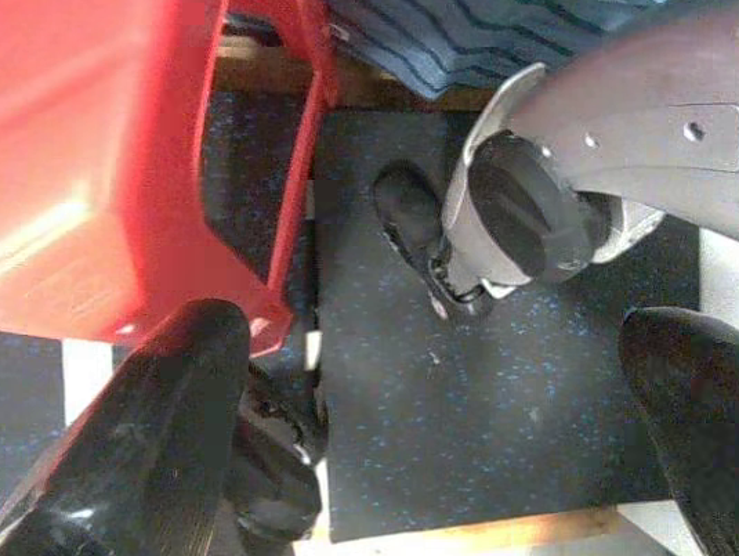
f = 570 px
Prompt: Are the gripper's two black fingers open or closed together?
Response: They are open, with a wide gap between them.

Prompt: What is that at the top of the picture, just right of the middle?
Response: It's a piece of blue fabric with dark wavy stripes.

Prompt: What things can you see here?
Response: Red plastic object, striped blue fabric, speckled dark mats, pale grey curved part with a dark round piece, black gripper fingers

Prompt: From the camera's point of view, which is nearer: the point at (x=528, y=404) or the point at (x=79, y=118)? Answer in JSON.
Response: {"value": "point at (x=79, y=118)"}

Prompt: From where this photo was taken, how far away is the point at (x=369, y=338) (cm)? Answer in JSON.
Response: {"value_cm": 63.8}

